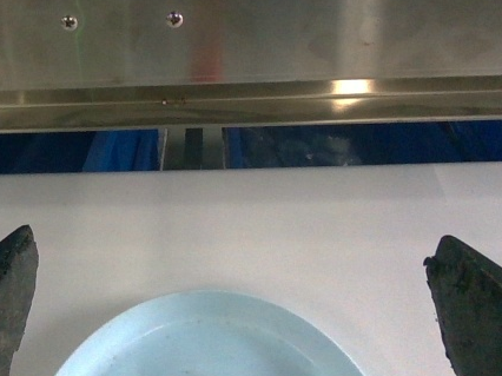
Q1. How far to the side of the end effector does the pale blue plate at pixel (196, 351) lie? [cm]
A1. Estimate: 0.8 cm to the left.

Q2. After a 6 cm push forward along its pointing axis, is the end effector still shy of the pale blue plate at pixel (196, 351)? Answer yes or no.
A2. yes

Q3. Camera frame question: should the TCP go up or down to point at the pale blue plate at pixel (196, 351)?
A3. The answer is down.

